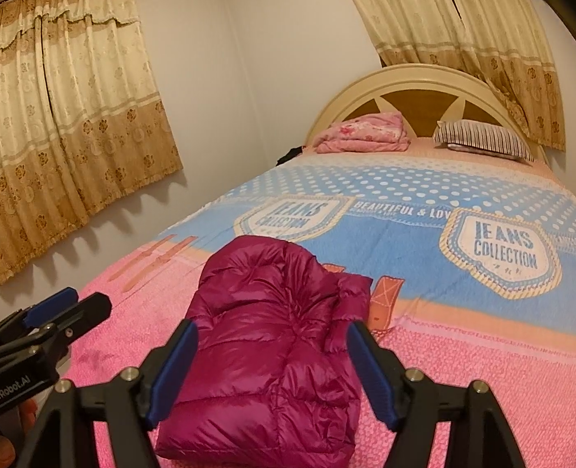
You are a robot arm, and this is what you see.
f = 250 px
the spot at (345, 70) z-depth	157.0cm
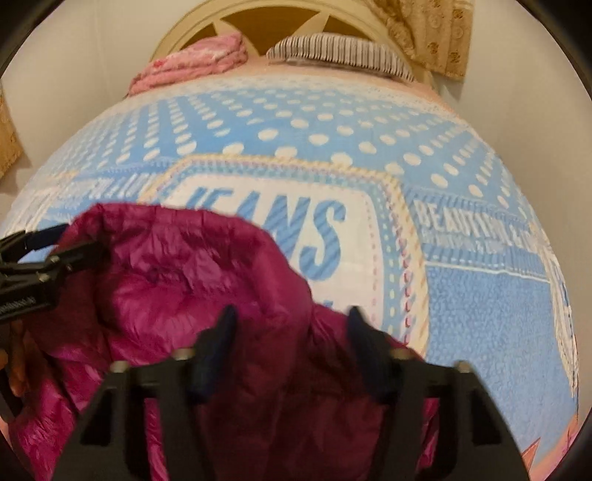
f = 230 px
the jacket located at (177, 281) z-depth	15.2cm
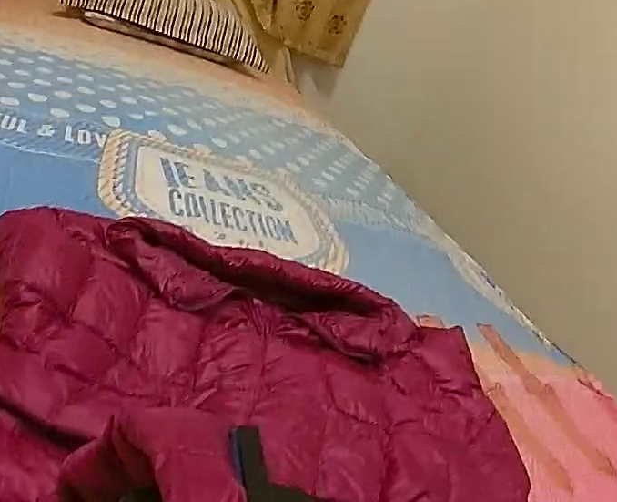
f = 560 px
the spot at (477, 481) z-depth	39.2cm
